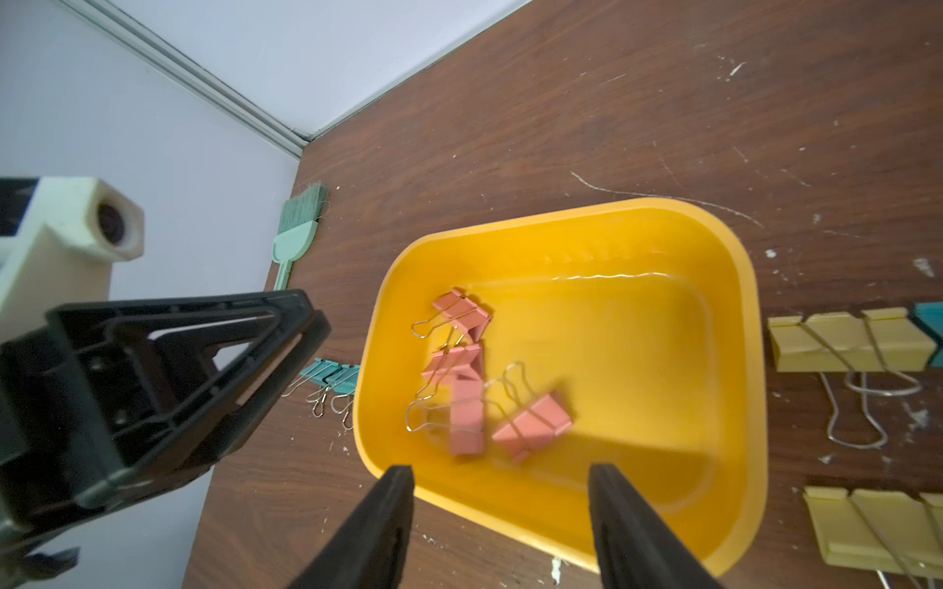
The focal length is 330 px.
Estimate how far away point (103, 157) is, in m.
0.467
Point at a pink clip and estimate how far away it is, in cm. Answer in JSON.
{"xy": [541, 420], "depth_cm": 22.3}
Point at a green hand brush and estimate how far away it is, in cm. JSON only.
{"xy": [302, 207], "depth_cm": 56.2}
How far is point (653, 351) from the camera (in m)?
0.211
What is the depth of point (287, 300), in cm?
15.9
